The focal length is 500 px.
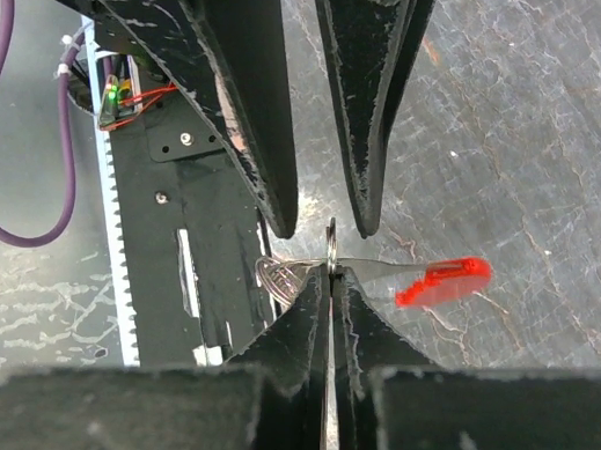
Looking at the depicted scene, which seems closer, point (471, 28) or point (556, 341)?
point (556, 341)

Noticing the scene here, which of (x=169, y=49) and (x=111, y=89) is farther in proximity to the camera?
(x=111, y=89)

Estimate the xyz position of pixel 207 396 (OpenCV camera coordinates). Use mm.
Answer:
(-6, 11, 33)

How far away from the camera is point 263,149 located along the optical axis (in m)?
0.131

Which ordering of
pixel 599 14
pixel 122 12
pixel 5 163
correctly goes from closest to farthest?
pixel 122 12, pixel 599 14, pixel 5 163

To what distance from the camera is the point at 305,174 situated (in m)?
0.410

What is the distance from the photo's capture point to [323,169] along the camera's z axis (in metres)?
0.409

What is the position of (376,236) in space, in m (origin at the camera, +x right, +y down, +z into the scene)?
(0.061, 0.009, 0.394)

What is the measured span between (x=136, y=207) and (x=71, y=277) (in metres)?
0.078

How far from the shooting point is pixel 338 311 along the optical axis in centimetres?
10.8

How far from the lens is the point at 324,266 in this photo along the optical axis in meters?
0.143

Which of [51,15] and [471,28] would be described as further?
[51,15]

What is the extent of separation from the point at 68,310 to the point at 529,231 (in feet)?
1.225

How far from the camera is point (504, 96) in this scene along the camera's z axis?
39.4 cm

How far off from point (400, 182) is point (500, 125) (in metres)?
0.094

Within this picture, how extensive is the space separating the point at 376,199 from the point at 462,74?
30.9 centimetres

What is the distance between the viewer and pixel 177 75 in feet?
0.376

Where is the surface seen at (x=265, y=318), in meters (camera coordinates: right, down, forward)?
(-0.026, 0.073, 0.397)

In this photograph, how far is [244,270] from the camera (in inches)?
15.91

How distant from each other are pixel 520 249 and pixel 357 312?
0.315m

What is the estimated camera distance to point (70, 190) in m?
0.430

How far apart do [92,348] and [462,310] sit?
0.965ft

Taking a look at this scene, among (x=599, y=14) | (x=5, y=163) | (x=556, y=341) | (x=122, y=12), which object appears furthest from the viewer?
(x=5, y=163)
